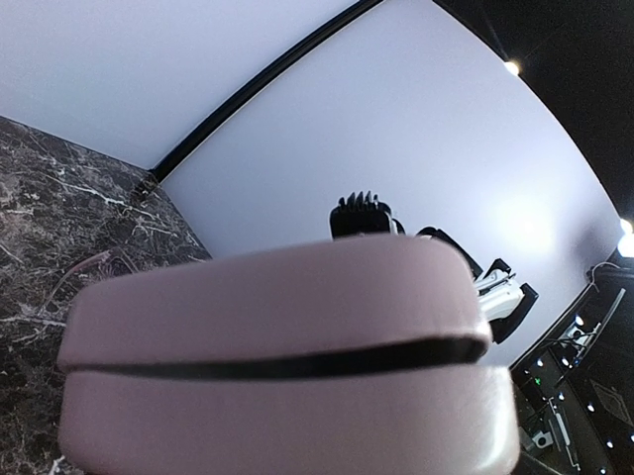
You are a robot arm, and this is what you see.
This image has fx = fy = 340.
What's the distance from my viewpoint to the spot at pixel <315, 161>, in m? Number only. 0.833
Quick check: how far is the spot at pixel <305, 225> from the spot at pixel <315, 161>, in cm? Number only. 16.0
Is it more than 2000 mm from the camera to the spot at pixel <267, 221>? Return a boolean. False
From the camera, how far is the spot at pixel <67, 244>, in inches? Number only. 13.9
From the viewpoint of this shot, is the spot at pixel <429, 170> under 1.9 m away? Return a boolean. True
